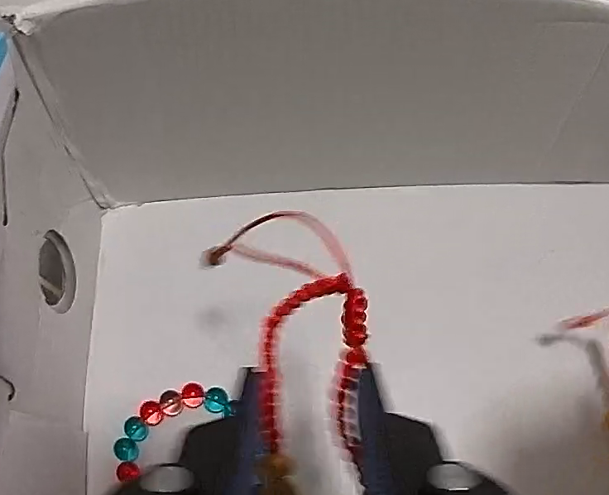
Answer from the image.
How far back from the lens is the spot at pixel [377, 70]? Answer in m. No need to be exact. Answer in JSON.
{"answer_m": 0.19}

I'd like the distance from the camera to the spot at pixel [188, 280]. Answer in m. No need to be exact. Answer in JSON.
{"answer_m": 0.23}

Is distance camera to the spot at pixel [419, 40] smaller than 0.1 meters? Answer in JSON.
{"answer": false}

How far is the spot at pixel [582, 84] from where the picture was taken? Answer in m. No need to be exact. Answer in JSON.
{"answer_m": 0.20}

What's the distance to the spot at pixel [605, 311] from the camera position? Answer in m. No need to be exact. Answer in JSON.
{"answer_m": 0.22}

